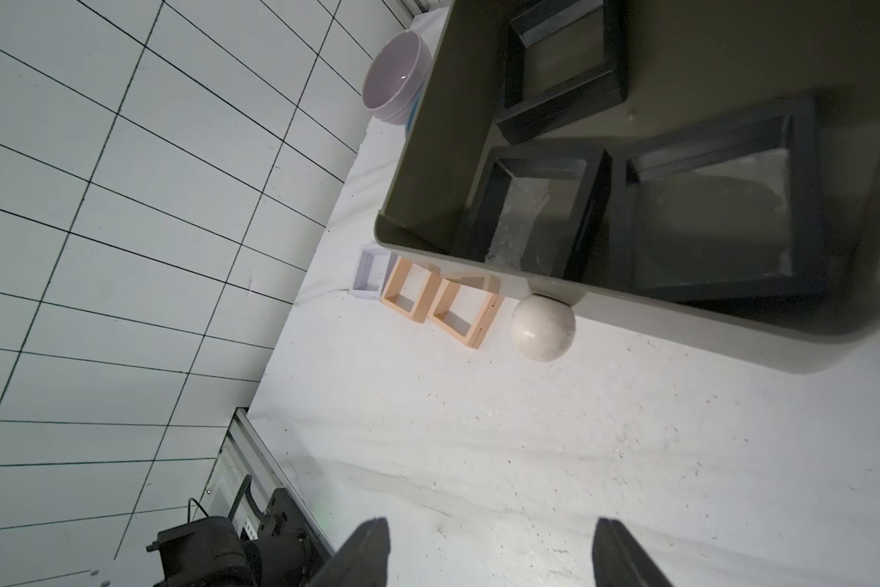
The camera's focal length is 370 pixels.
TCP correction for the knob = 0.020 metres right / 0.022 metres up.
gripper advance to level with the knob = 0.072 metres.
